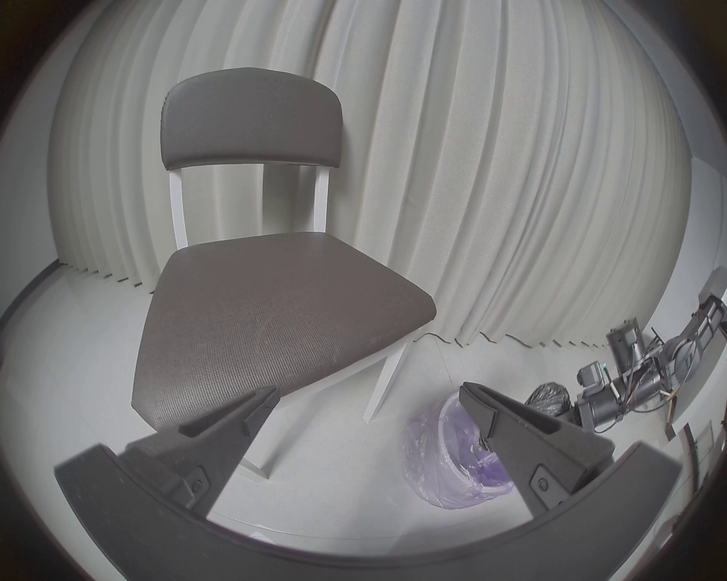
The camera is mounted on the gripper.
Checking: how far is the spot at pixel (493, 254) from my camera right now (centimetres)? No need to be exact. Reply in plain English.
As far as I can tell, the spot at pixel (493, 254) is 59 cm from the camera.
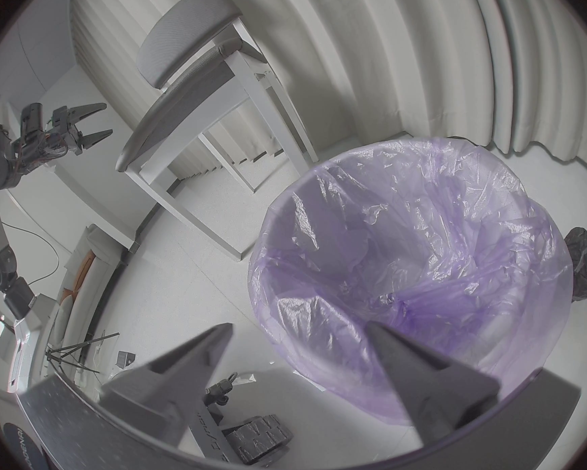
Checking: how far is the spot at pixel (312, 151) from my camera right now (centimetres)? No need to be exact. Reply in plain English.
As far as I can tell, the spot at pixel (312, 151) is 67 cm from the camera.
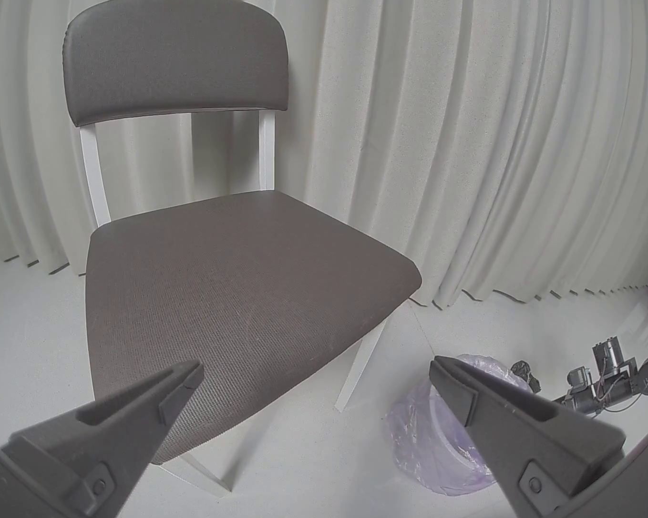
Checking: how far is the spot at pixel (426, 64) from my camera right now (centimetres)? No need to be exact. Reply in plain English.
As far as I can tell, the spot at pixel (426, 64) is 48 cm from the camera.
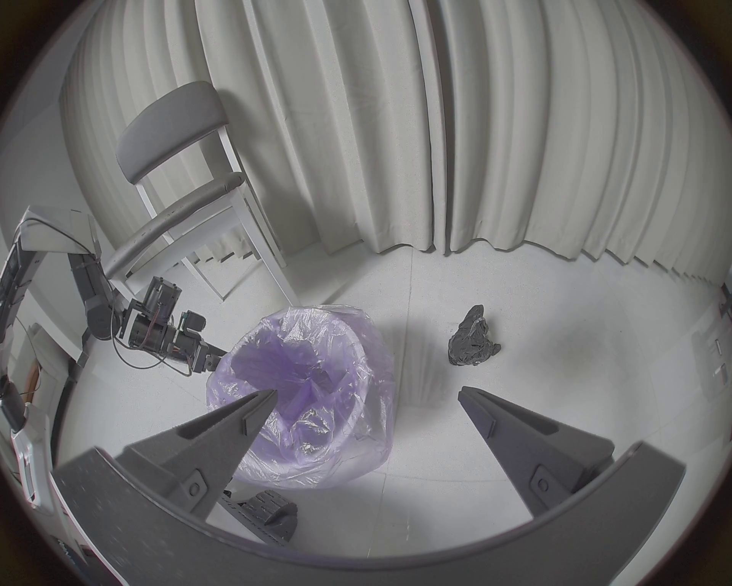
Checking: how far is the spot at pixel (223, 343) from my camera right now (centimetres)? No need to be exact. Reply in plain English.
As far as I can tell, the spot at pixel (223, 343) is 58 cm from the camera.
